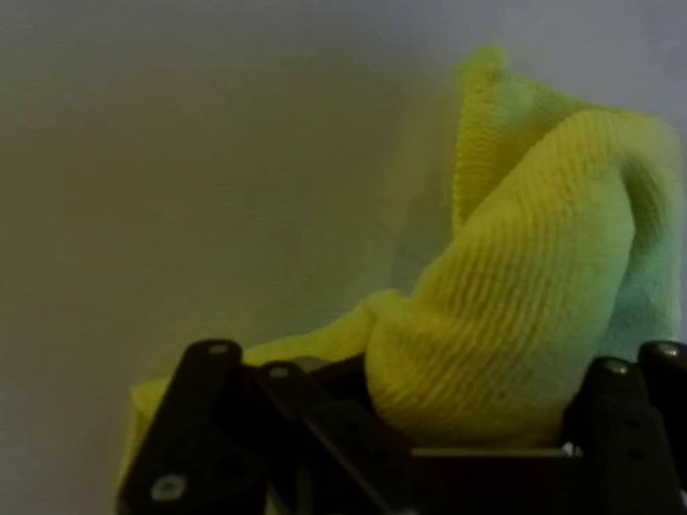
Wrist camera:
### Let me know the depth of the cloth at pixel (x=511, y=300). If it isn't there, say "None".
11.2 cm

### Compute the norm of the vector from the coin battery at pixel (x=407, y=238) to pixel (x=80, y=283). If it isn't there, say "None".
None

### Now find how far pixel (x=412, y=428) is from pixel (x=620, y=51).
13.7 cm

